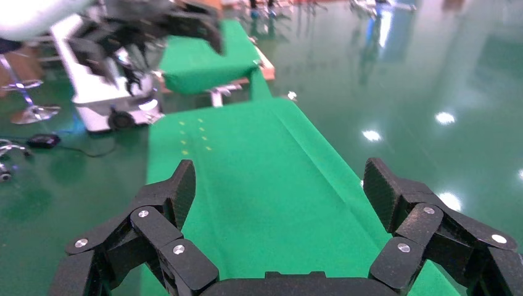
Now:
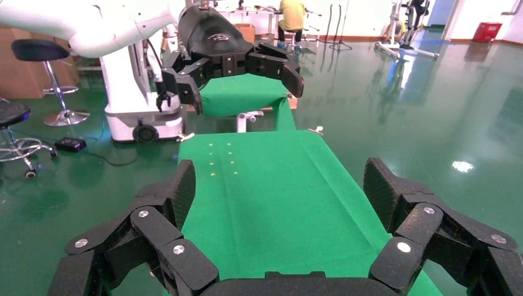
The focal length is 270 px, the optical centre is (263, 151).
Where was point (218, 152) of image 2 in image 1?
[190, 130]
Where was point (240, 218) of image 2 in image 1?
[215, 194]
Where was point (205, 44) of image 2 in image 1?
[121, 8]
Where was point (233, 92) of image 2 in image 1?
[203, 67]
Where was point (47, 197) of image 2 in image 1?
[26, 197]
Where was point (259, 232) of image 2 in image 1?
[235, 205]
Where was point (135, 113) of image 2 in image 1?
[105, 100]
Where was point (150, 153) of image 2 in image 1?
[129, 140]
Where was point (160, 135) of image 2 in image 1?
[137, 121]
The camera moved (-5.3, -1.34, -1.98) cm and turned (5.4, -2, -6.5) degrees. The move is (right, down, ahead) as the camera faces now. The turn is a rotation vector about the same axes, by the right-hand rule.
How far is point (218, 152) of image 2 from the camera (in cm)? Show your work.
Match in image 1: (190, 130)
Lens distortion: small
With the camera's turn undone = (190, 130) rotated by (-5.4, 2, 6.5) degrees = (202, 148)
Disparity in x = 202 - 218 = -16 px
Pixels from centre = 202 - 263 = -61 px
Depth = (focal length · move right - pixels from centre · move ahead) / disparity = (270 · (-5.3) - (-61) · (-1.98)) / (-16) = (-1431 - 120.78) / (-16) = -1551.78 / (-16) = 97.0 cm
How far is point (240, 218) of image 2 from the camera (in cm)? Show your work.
Match in image 1: (215, 194)
Lens distortion: small
With the camera's turn undone = (215, 194) rotated by (-5.4, 2, 6.5) degrees = (218, 215)
Disparity in x = 218 - 240 = -22 px
Pixels from centre = 218 - 263 = -45 px
Depth = (focal length · move right - pixels from centre · move ahead) / disparity = (270 · (-5.3) - (-45) · (-1.98)) / (-22) = (-1431 - 89.1) / (-22) = -1520.1 / (-22) = 69.1 cm
